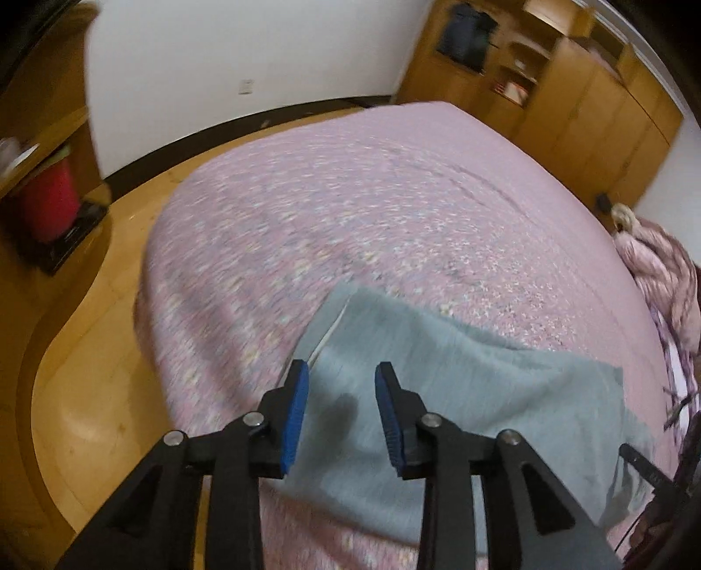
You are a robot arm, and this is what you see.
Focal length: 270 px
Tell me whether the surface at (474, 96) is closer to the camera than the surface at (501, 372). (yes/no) no
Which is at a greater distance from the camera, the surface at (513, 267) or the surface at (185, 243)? surface at (513, 267)
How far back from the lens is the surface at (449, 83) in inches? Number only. 84.8
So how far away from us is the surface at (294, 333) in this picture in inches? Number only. 6.9
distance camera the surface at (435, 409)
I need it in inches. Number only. 6.2
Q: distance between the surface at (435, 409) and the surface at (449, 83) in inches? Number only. 136.4
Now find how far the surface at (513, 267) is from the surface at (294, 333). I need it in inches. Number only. 10.7
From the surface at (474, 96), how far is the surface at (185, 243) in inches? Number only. 133.9
